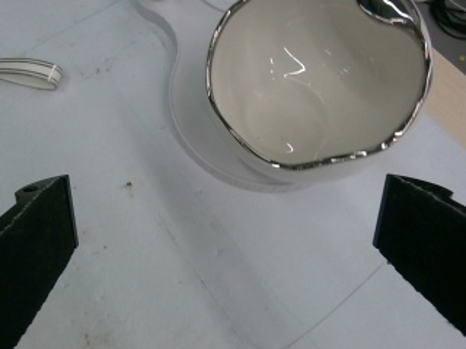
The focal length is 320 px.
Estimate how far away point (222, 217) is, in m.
0.247
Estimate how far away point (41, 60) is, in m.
0.293
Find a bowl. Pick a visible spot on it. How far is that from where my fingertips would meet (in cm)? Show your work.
Where the fingertips would meet: pixel (215, 192), depth ≈ 11.2 cm
Bowl: pixel (318, 69), depth ≈ 24.6 cm
Ahead = object depth − fingertip depth = 24.6 − 11.2 = 13.4 cm
Right of the fingertips ≈ 9.1 cm
Down from the fingertips ≈ -8.8 cm
Total distance = √(ahead² + right² + down²) = √(13.4² + 9.1² + (-8.8)²) = 18.4 cm
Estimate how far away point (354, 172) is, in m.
0.203
